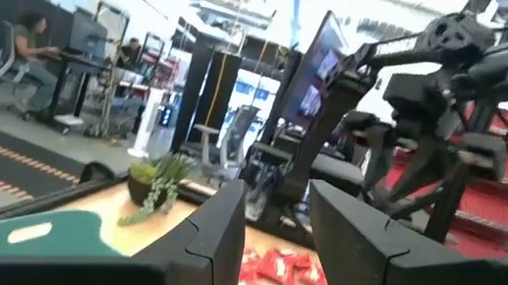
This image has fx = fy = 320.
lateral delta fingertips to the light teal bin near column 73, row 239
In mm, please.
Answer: left: 229 mm
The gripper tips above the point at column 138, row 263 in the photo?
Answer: yes
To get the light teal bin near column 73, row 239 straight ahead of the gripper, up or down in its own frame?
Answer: down
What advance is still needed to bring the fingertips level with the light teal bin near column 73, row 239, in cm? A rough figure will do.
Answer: 23 cm
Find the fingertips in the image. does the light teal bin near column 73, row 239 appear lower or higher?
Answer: lower
